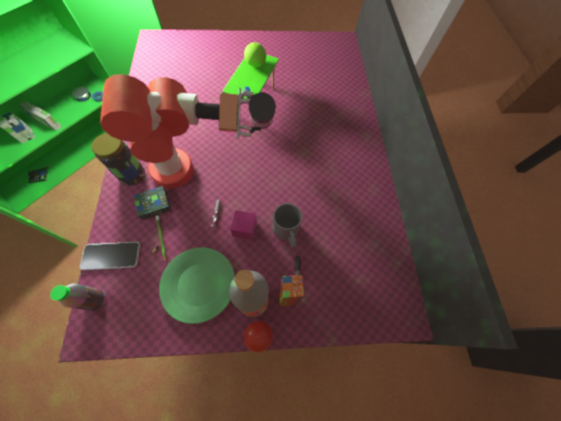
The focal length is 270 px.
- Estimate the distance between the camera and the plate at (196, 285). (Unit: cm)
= 70.7
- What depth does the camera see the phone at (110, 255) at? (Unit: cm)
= 72.5
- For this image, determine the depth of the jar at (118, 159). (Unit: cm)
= 71.2
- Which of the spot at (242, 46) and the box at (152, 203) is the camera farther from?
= spot at (242, 46)
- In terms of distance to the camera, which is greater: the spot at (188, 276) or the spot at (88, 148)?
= spot at (88, 148)
